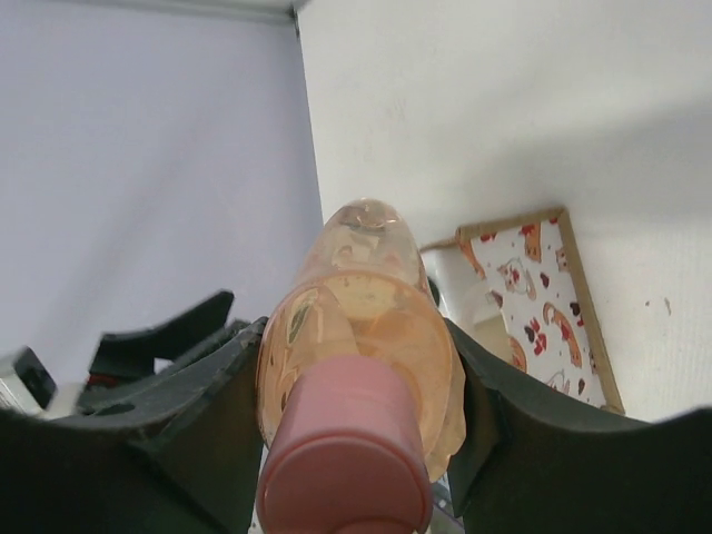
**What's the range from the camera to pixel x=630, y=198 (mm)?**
384 mm.

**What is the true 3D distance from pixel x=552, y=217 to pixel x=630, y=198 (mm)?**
71 mm.

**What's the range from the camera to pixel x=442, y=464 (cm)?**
10.7 cm.

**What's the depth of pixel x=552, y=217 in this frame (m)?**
0.436 m.

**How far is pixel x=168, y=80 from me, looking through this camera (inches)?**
30.0 in.

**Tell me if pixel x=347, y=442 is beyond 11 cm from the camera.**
Nope.

